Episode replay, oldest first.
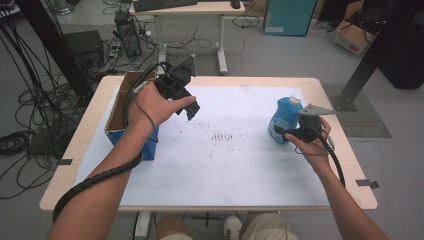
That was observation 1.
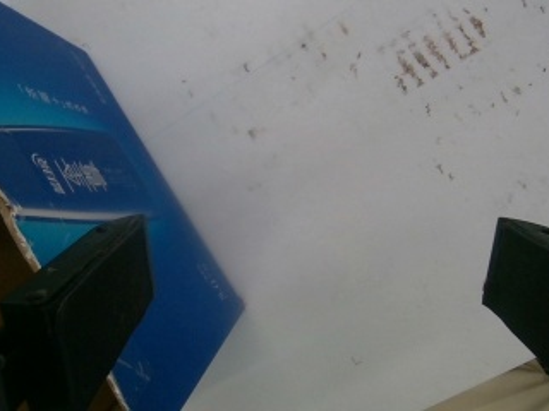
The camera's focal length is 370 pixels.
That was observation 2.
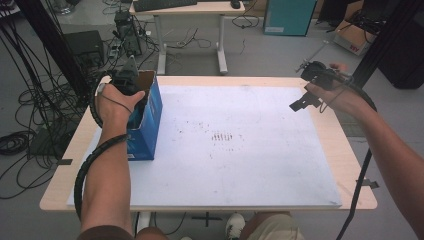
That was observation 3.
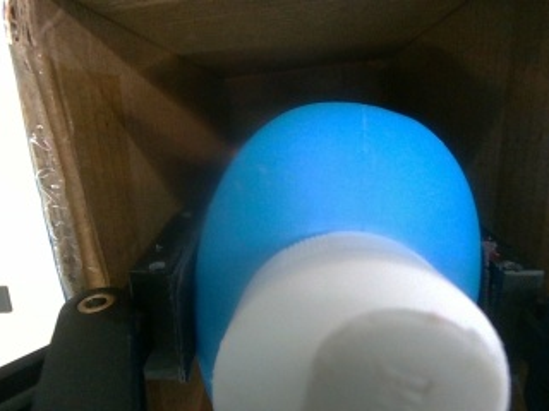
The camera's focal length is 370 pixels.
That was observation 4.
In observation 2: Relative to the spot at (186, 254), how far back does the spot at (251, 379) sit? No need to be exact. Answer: 5 cm.
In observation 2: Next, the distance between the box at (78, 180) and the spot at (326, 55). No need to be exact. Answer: 19 cm.
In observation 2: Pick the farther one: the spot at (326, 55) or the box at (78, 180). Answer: The spot at (326, 55).
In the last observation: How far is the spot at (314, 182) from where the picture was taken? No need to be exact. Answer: 7 cm.
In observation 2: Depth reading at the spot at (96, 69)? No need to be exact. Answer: 30 cm.
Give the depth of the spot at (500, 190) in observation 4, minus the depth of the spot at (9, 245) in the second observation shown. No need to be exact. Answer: -17 cm.
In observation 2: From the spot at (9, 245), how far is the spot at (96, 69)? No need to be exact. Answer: 15 cm.
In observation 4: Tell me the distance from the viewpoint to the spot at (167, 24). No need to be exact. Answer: 10 cm.
